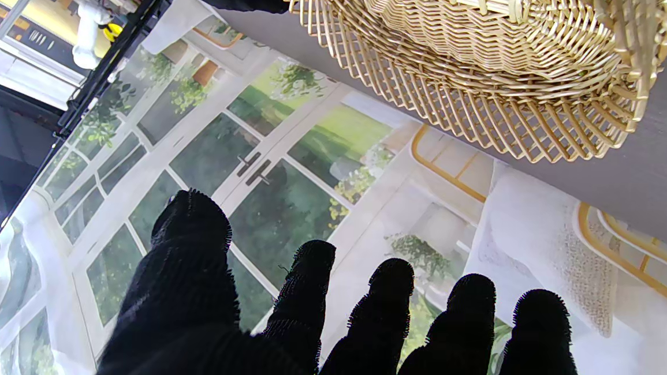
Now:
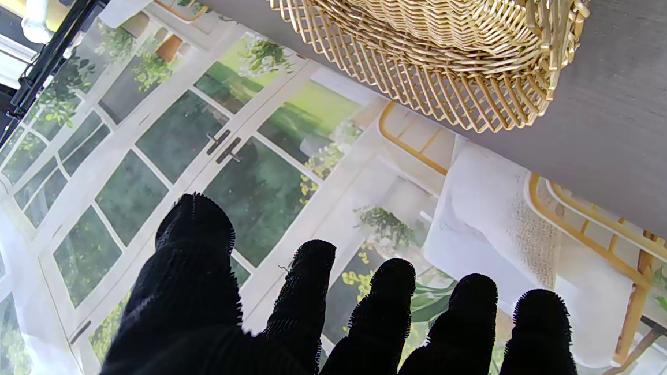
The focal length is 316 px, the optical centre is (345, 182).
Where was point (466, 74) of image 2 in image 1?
[516, 99]
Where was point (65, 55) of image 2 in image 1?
[109, 79]
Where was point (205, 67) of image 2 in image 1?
[239, 90]
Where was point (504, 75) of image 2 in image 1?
[562, 101]
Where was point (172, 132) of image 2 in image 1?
[205, 154]
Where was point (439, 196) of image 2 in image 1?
[477, 224]
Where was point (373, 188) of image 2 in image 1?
[406, 215]
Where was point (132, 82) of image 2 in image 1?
[169, 105]
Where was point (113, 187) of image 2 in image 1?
[146, 206]
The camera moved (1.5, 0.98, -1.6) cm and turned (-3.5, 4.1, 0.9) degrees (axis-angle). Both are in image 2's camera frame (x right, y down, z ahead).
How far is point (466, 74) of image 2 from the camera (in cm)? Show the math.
In image 1: (516, 99)
Lens distortion: small
Corrected for the turn = (516, 99) rotated by (3.5, -4.1, -0.9) degrees = (489, 79)
Shift in x = 489 - 466 = 23 px
Pixels from centre = 489 - 345 = 144 px
Depth = (focal length · move right - pixels from centre · move ahead) / shift = (316 · 1.5 - 144 · (-1.6)) / 23 = (474 - (-230.4)) / 23 = 704.4 / 23 = 30.6 cm
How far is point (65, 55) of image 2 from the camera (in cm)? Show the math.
In image 1: (109, 79)
Lens distortion: small
Corrected for the turn = (109, 79) rotated by (3.5, -4.1, -0.9) degrees = (64, 54)
Shift in x = 64 - 65 = -1 px, too small to triangulate
Estimated depth ≈ 117.1 cm
